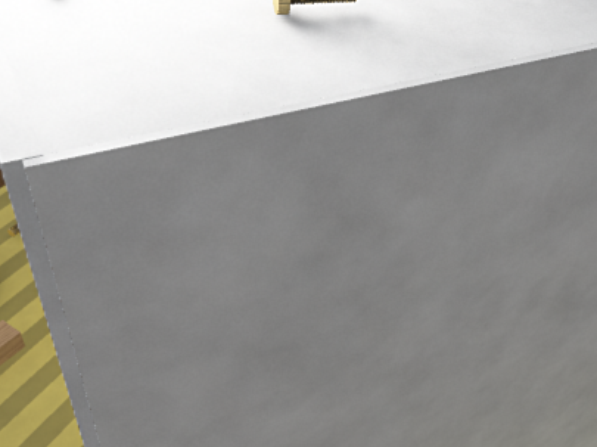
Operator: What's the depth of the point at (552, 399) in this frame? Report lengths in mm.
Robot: 518 millimeters
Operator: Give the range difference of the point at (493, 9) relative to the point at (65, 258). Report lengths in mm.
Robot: 72 millimeters
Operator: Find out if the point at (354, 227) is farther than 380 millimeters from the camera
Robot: Nope
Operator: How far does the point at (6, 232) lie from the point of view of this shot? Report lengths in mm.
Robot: 952 millimeters
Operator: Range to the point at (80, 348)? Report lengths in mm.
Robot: 259 millimeters
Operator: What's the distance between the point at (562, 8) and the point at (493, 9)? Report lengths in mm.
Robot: 34 millimeters
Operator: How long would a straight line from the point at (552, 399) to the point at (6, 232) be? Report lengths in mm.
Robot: 729 millimeters
